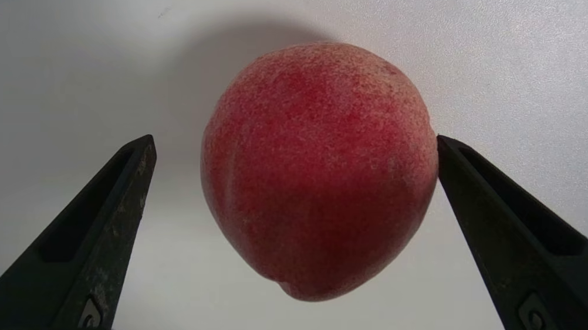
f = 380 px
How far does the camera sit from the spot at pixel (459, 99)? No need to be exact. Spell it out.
Fifteen centimetres.
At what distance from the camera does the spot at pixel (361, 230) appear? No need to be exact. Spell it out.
Nine centimetres.
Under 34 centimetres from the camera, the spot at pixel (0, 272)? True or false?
True.
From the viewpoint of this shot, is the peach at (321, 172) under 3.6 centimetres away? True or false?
False.
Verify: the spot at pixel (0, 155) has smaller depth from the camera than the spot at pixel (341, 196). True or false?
False.
